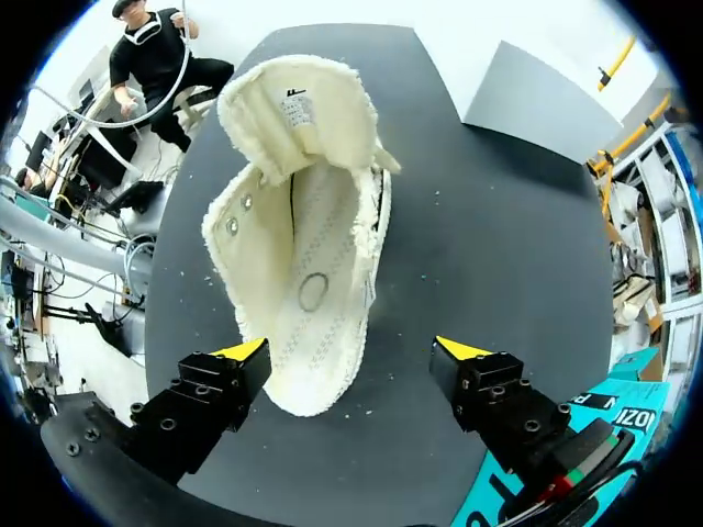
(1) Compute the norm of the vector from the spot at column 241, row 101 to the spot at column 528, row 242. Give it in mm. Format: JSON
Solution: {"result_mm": 290}
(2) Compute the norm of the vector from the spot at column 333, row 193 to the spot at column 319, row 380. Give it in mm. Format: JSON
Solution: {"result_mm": 162}
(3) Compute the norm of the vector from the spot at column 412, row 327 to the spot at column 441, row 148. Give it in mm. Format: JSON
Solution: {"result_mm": 198}
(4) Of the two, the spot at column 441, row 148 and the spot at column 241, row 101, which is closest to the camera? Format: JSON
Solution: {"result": "spot at column 241, row 101"}
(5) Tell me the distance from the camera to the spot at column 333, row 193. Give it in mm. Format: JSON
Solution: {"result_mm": 207}
